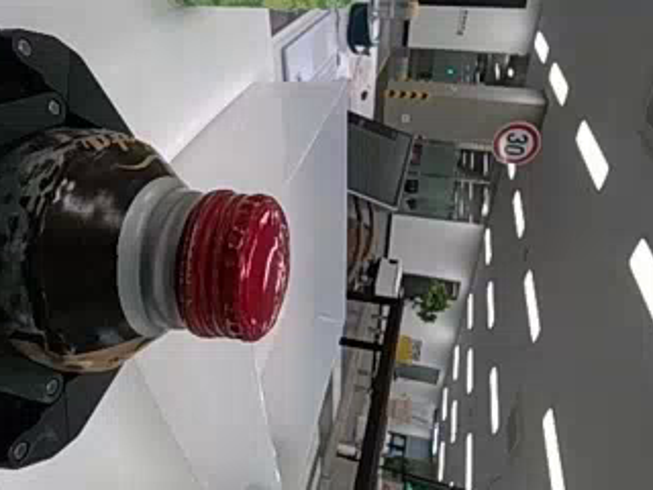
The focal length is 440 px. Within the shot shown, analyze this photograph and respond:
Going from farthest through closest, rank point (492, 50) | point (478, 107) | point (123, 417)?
point (492, 50)
point (478, 107)
point (123, 417)

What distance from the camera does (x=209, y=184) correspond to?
0.857 feet

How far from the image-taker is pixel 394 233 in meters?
10.84

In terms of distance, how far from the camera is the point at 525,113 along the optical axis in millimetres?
6783

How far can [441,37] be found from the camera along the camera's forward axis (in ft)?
27.94

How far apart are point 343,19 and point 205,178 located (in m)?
1.08

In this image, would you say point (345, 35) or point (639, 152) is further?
point (639, 152)

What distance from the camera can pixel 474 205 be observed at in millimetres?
10559

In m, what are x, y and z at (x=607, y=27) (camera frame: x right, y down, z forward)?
(3.041, -2.362, 4.760)

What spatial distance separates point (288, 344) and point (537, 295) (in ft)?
19.69

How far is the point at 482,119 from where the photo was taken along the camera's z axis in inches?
275.51

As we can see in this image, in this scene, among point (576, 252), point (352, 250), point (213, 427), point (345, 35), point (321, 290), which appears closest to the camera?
point (213, 427)

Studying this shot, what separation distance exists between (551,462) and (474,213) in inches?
277.82

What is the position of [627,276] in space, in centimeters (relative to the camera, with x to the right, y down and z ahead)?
(243.9, 25.7, 357.3)

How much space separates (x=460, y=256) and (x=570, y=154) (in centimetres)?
520.2

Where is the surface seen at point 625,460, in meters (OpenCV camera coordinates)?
(2.161, 1.561, 3.187)

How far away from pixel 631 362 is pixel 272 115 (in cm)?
390.1

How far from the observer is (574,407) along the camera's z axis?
4190 millimetres

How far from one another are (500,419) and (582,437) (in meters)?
2.41

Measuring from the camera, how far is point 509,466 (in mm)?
5507

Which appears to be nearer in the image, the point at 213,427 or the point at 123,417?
the point at 123,417

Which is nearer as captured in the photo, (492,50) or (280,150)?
(280,150)

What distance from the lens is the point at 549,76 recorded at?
22.429 feet
